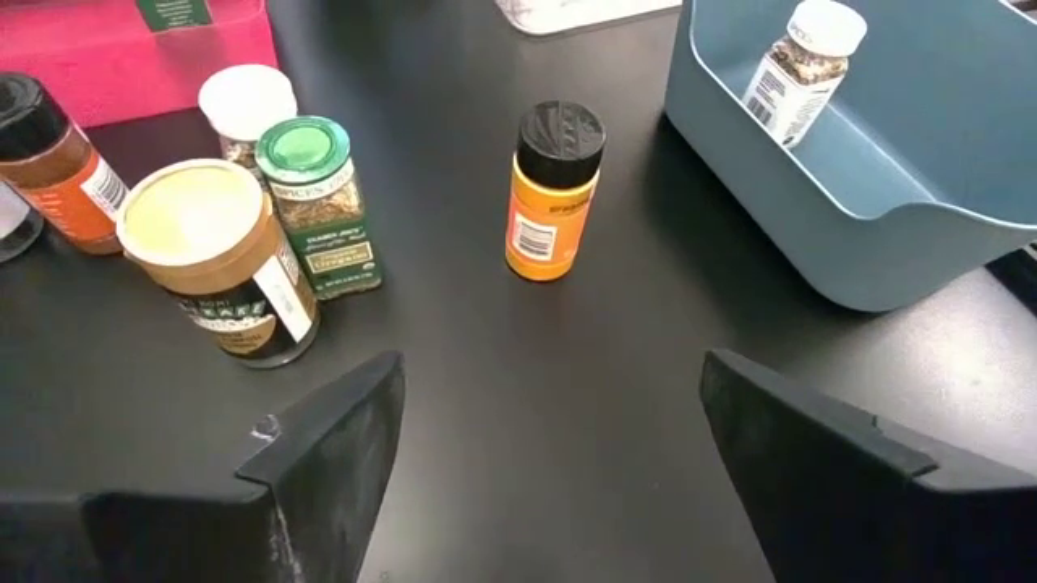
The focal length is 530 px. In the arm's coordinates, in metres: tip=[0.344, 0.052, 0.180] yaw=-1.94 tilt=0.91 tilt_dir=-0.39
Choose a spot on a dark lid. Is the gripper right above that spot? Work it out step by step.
Dark lid: at (561, 143)
Spot straight below the gripper: (524, 518)
Error right in the image ≈ 0.014 m
Error up in the image ≈ 0.155 m
Image right, in the arm's axes = (cos(yaw), sin(yaw)) = (cos(-1.94), sin(-1.94)) = (-0.361, -0.933)
Image up, in the arm's axes = (-sin(yaw), cos(yaw)) = (0.933, -0.361)
Move = error right × image right + error up × image up = 0.014 × (-0.361, -0.933) + 0.155 × (0.933, -0.361) = (0.140, -0.069) m
Goal = tip + move = (0.344, 0.052) + (0.140, -0.069) = (0.484, -0.017) m
Length of the move = √(0.140² + (-0.069)²) = 0.156 m
Lined up (within 0.02 m)? 0.156 ≥ 0.02, so no
